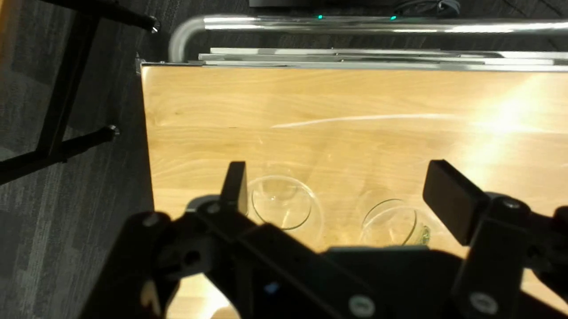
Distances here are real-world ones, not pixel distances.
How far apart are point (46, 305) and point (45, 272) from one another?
0.193 m

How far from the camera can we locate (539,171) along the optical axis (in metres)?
0.416

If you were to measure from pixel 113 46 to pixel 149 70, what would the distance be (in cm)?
106.1

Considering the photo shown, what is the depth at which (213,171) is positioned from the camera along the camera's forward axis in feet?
1.418

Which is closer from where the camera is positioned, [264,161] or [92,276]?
[264,161]

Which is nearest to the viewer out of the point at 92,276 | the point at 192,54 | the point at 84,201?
the point at 192,54

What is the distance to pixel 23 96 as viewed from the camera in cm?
135.0

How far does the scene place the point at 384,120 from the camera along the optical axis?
16.00 inches

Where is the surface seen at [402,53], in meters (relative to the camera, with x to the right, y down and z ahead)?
(0.144, -0.133, 0.400)

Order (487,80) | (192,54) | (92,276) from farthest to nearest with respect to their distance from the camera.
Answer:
(92,276) > (192,54) > (487,80)

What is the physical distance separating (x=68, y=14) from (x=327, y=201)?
53.80 inches

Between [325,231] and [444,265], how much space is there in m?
0.369

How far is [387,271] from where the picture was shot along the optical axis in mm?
84

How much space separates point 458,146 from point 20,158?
1.068 m

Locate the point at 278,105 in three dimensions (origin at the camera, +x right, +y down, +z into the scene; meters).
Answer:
(-0.009, -0.069, 0.407)

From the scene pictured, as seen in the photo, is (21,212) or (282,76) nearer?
(282,76)

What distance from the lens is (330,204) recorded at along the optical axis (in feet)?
1.436

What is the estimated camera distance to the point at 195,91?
0.407 metres

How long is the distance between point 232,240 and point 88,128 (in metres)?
1.525

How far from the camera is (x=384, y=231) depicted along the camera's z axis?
44.5cm

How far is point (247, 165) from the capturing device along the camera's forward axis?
0.428 m

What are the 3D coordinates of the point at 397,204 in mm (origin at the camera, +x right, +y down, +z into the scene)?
(150, 58, 434)

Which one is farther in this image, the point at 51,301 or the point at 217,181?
the point at 51,301
